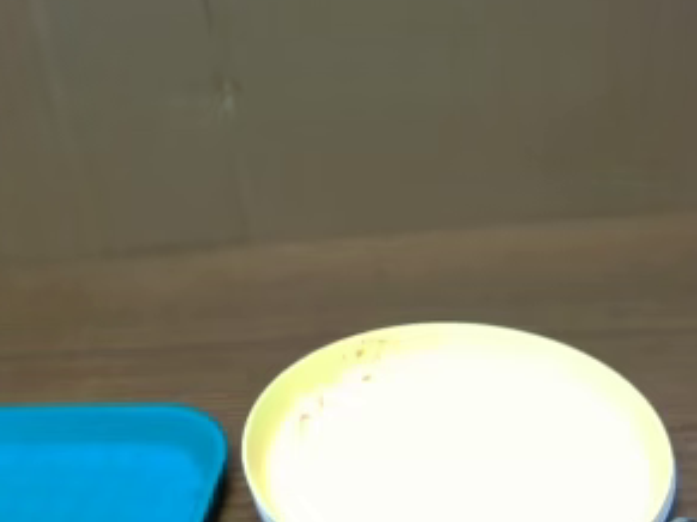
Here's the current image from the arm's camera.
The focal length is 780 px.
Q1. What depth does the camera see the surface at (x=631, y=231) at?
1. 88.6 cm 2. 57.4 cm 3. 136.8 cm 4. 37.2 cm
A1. 2

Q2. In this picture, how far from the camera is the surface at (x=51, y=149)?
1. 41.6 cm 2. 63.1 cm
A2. 2

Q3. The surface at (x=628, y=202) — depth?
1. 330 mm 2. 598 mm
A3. 2

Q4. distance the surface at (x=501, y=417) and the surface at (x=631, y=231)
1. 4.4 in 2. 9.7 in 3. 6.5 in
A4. 2

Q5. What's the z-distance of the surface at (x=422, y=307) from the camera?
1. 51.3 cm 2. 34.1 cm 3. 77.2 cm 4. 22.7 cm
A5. 1

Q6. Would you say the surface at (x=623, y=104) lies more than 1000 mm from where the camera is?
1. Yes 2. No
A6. 2

